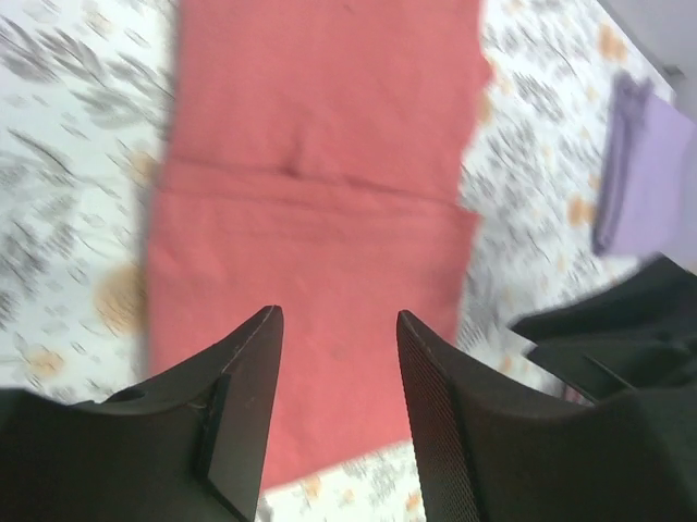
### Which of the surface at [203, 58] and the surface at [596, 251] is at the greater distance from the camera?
The surface at [596, 251]

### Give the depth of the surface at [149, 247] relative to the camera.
Approx. 0.221 m

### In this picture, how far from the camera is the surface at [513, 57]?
Approx. 0.395 m

